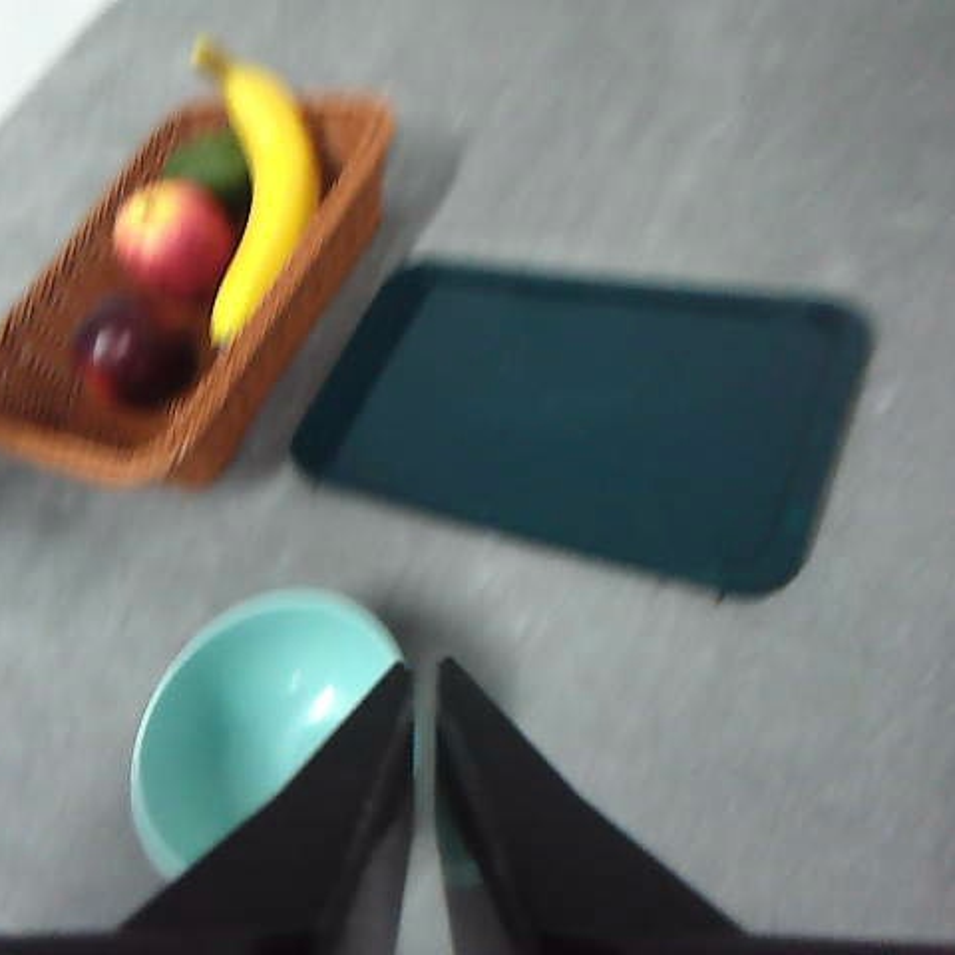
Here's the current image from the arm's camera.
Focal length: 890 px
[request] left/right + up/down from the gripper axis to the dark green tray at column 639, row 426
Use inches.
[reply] Go 4.1 in right and 2.4 in down.
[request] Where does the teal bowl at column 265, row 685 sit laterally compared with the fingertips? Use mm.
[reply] 71 mm left, approximately.
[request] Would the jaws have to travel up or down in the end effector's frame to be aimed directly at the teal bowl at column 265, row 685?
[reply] Move down.
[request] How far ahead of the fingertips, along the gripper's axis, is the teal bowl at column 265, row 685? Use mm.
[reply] 242 mm more.
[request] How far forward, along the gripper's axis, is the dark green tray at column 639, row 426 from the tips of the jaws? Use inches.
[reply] 11.9 in or so.
